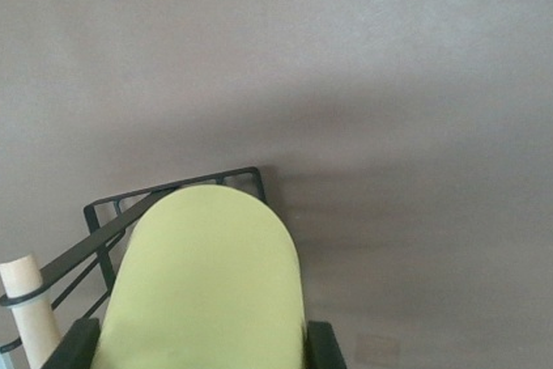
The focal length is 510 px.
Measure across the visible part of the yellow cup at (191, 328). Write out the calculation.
Real size ~ 5.5 cm
Edge pixels: (103, 328), (302, 328)
Apparent size = 302 - 103 = 199 px
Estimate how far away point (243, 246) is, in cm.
16.2
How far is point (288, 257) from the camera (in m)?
0.175
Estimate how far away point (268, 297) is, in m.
0.144
